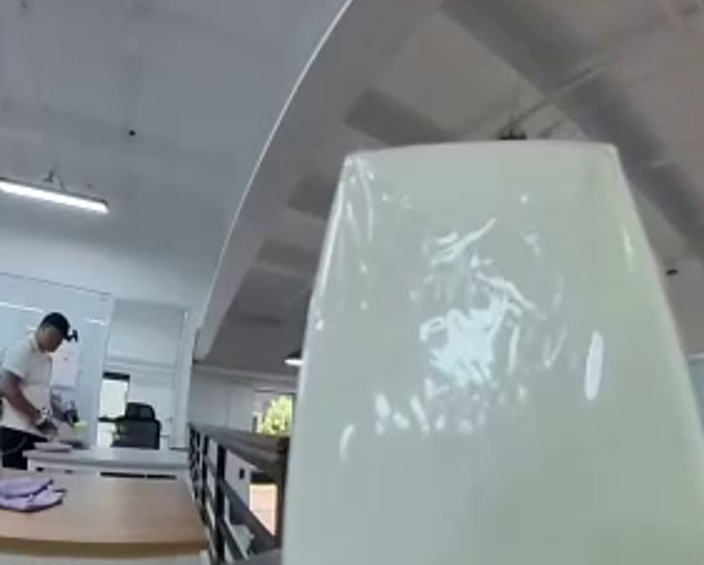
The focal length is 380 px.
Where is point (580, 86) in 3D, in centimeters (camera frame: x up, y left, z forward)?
(162.6, -161.6, 246.6)

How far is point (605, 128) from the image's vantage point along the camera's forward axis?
2745 mm

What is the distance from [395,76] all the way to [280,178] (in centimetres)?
166.7

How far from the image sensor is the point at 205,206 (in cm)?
486.6

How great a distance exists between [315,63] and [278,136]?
0.432 m

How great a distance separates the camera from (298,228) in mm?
5046

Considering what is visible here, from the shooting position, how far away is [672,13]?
4.897ft

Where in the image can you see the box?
[500, 436]

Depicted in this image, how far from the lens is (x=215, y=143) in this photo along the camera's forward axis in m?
3.916

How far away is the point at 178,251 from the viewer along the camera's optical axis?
4866 mm

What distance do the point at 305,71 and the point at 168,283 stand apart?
13.338 ft

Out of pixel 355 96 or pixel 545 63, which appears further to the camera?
pixel 545 63

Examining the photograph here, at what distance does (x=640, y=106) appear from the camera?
239.9cm

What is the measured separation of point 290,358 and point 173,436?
2.195m

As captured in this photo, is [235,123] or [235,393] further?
[235,393]

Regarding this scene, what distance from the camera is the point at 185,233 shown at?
16.106 feet

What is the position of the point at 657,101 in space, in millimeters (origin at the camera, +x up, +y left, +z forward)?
(1621, -2270, 2280)

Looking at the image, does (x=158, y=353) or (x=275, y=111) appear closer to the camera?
(x=275, y=111)
